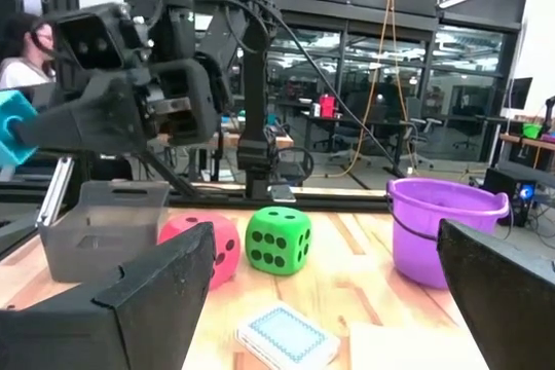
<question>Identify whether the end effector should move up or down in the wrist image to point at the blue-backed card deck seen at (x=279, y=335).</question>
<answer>It has to go down to point at the blue-backed card deck seen at (x=279, y=335).</answer>
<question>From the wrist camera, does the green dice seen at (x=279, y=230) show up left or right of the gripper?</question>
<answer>I'd say left.</answer>
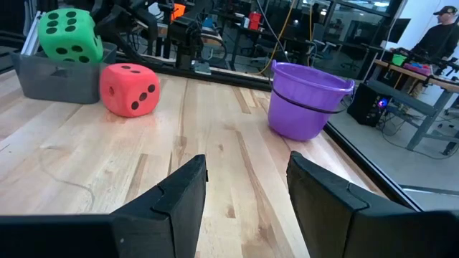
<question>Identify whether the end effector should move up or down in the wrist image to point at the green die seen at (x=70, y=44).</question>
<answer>It has to go up to point at the green die seen at (x=70, y=44).</answer>
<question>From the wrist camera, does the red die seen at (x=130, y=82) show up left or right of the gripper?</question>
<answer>I'd say left.</answer>
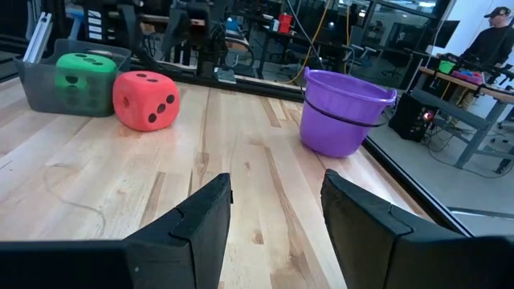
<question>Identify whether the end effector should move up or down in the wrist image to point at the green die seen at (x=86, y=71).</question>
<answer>It has to go up to point at the green die seen at (x=86, y=71).</answer>
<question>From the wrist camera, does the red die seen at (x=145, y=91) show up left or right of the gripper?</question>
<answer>I'd say left.</answer>
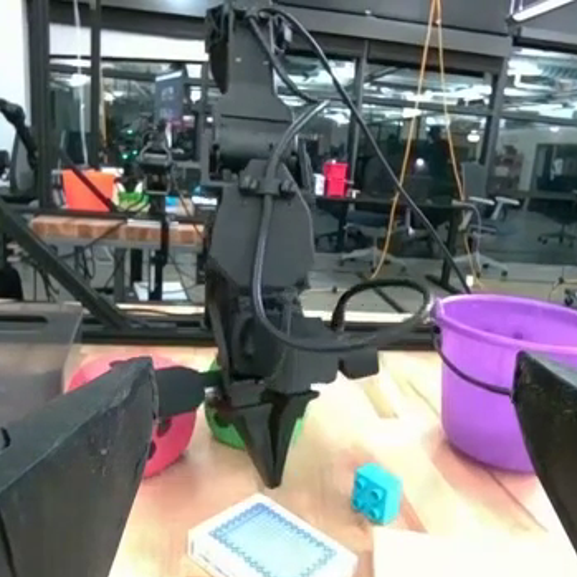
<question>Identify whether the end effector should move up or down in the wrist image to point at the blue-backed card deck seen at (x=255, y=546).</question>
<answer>It has to go down to point at the blue-backed card deck seen at (x=255, y=546).</answer>
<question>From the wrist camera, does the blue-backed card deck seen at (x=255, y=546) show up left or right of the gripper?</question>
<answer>I'd say left.</answer>
